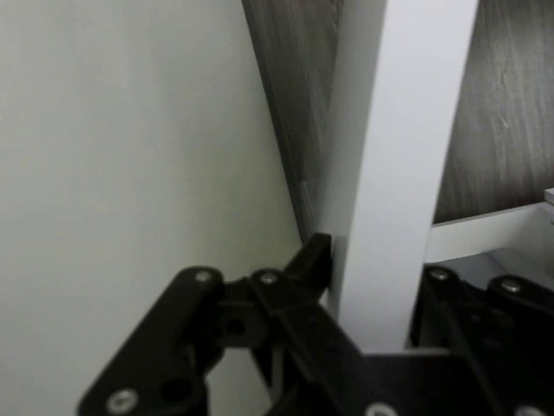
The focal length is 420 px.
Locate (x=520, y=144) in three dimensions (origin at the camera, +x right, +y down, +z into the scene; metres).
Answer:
(0.519, -0.136, 0.911)

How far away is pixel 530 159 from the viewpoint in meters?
0.915

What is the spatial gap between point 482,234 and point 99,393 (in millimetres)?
887

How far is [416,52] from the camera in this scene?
0.102m

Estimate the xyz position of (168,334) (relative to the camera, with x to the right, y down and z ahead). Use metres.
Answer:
(-0.025, 0.029, 0.098)

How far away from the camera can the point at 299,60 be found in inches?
36.99

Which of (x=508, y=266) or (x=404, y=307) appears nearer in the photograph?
(x=404, y=307)

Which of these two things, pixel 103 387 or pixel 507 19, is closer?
pixel 103 387

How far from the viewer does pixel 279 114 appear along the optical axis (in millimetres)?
972

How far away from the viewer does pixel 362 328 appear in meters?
0.095

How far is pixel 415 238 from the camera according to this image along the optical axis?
116 millimetres

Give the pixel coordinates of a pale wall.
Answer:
[102,173]

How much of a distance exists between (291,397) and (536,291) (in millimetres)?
78

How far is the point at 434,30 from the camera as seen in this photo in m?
0.100

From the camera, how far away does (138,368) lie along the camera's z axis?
0.088 metres

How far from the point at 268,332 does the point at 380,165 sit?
5.2 cm

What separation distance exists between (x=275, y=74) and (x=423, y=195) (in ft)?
2.927

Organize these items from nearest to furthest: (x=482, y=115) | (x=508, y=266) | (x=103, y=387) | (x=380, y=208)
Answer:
1. (x=103, y=387)
2. (x=380, y=208)
3. (x=508, y=266)
4. (x=482, y=115)
